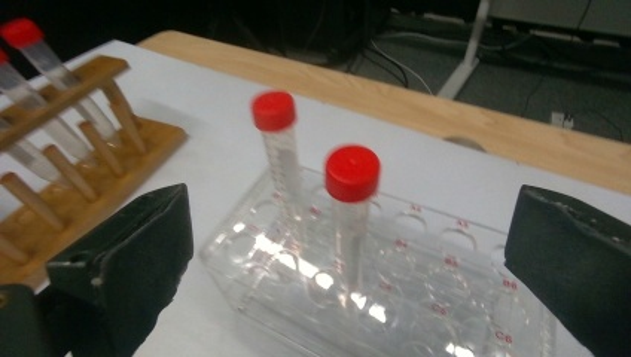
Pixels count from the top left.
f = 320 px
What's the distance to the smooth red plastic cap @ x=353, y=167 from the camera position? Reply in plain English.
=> From the lens, the smooth red plastic cap @ x=353, y=167 is about 11.7 centimetres away.
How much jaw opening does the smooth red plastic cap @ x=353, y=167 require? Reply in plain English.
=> The width across the smooth red plastic cap @ x=353, y=167 works out to 1.9 centimetres.
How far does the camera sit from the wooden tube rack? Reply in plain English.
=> In camera coordinates, the wooden tube rack has a depth of 26.0 centimetres.
